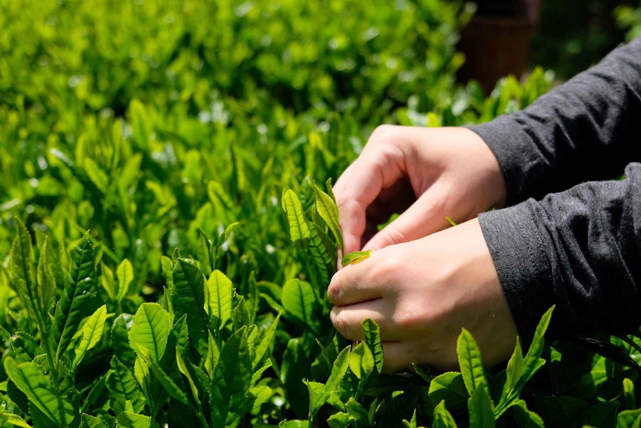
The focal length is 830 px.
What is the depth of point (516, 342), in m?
0.47
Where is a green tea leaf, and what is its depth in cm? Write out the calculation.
Position in the image: (76, 294)
Endpoints: (59, 358), (88, 233)
Apparent span = √((88 − 59)² + (358 − 233)²) = 128 px
Real span ≈ 7.2 cm
Depth = focal length × real span / apparent span = 830 × 7.2 / 128 = 46.7 cm
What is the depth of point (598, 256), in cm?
45.7
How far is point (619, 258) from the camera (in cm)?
45.3
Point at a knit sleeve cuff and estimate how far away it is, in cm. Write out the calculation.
Position in the image: (520, 262)
Endpoints: (507, 208), (531, 339)
Apparent span = √((531 − 507)² + (339 − 208)²) = 133 px
Real span ≈ 7.4 cm
Depth = focal length × real span / apparent span = 830 × 7.4 / 133 = 46.2 cm
